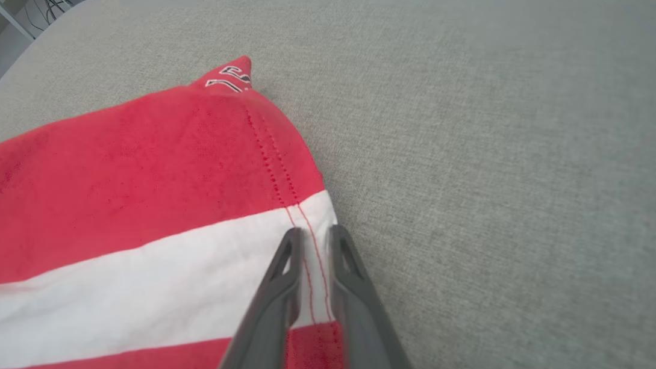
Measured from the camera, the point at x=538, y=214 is ten centimetres away.
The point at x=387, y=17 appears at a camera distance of eighteen centimetres.
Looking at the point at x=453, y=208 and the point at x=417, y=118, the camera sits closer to the point at x=453, y=208.
